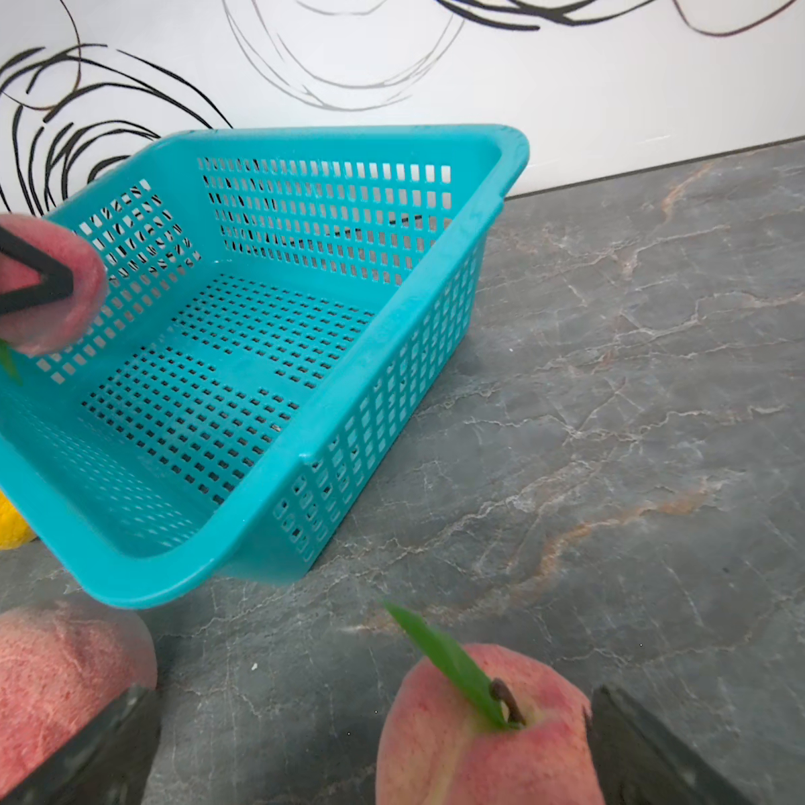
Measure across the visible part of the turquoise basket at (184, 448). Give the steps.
True span ~ 26.2 cm
Edge pixels: (27, 520), (494, 126)
Span in pixels = sqrt((494 - 27)**2 + (520 - 126)**2) = 611 px
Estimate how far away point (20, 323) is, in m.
0.252
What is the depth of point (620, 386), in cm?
24.8
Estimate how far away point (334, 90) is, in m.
0.392
